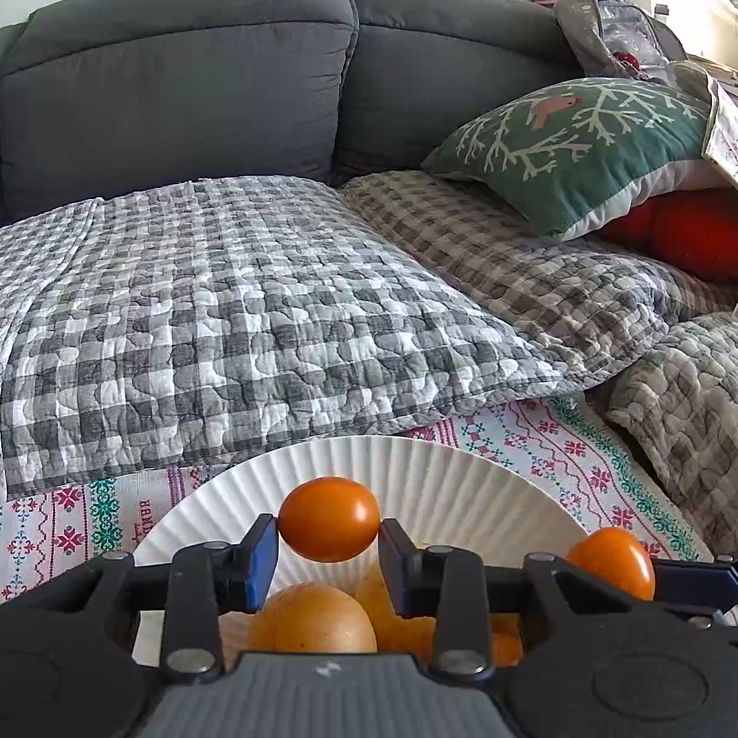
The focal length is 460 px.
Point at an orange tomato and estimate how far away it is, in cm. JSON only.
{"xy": [329, 519], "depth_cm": 14.5}
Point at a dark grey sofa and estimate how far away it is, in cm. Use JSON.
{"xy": [169, 104], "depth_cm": 52.7}
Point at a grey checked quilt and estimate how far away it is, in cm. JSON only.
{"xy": [193, 320], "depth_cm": 27.9}
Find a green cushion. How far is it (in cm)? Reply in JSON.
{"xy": [576, 147], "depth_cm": 32.4}
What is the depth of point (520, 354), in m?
0.282
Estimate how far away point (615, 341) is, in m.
0.284
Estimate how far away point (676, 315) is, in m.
0.324
